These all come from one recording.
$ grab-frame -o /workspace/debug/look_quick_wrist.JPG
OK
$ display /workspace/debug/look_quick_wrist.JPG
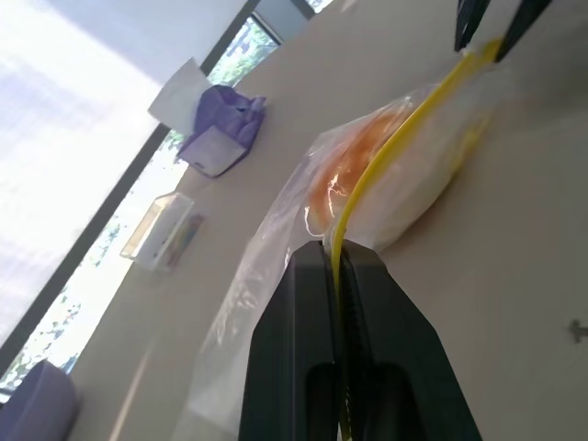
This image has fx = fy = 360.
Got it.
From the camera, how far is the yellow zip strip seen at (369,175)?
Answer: 115 mm
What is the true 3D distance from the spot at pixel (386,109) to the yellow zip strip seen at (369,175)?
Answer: 118 mm
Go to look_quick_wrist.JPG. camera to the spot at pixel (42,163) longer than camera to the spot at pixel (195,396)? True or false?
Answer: True
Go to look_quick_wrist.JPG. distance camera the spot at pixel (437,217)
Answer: 184 mm
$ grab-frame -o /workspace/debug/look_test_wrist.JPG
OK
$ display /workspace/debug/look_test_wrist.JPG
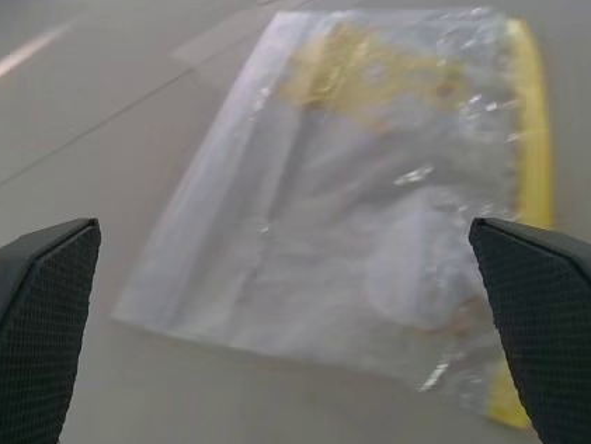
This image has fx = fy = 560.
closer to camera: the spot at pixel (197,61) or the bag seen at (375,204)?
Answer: The bag seen at (375,204)
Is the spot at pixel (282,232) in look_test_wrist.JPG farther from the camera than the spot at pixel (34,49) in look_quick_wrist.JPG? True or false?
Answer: False
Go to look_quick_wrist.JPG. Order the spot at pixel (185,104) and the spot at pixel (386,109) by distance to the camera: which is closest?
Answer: The spot at pixel (386,109)
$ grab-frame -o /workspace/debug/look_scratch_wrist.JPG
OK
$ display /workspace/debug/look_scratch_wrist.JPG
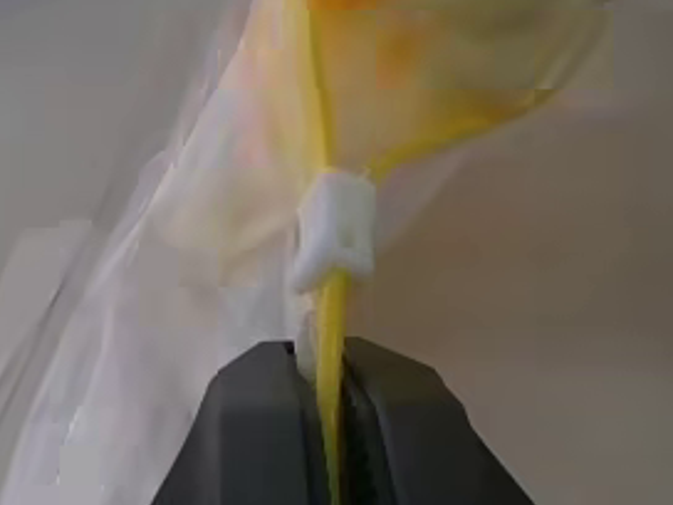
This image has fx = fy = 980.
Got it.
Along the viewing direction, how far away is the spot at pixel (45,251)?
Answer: 295 mm
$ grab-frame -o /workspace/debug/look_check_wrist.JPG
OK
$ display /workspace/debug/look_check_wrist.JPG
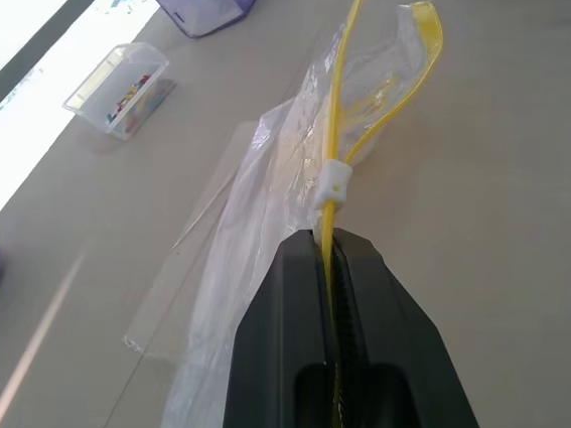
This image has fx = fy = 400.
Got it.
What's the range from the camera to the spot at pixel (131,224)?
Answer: 309 mm
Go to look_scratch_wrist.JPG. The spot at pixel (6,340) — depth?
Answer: 276 mm
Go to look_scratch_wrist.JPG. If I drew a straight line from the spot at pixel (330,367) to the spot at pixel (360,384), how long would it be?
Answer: 3 mm
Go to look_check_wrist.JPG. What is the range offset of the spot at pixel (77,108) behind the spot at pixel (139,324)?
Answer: 186 mm
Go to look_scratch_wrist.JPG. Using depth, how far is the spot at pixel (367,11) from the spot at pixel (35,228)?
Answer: 212 mm
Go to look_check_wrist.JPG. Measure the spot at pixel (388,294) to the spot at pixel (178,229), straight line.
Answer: 222 mm
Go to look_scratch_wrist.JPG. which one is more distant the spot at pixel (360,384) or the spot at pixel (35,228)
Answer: The spot at pixel (35,228)
